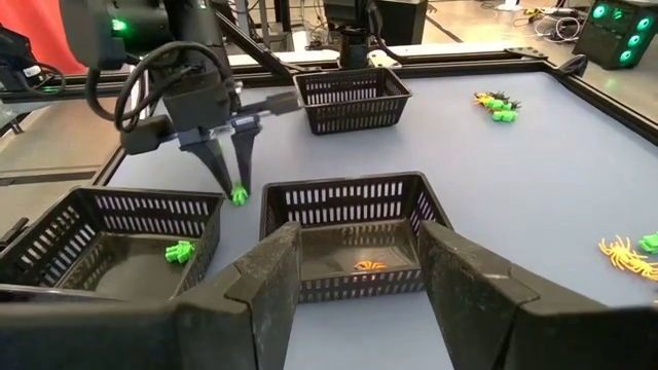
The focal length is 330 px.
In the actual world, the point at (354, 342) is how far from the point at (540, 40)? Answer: 409.6 cm
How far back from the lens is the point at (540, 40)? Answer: 337.0 cm
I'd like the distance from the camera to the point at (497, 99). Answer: 54.4 cm
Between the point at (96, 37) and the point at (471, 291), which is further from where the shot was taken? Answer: the point at (96, 37)
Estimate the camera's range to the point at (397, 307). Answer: 27.4 cm
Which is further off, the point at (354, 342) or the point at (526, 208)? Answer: the point at (526, 208)
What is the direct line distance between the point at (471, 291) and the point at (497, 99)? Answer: 55.4 cm
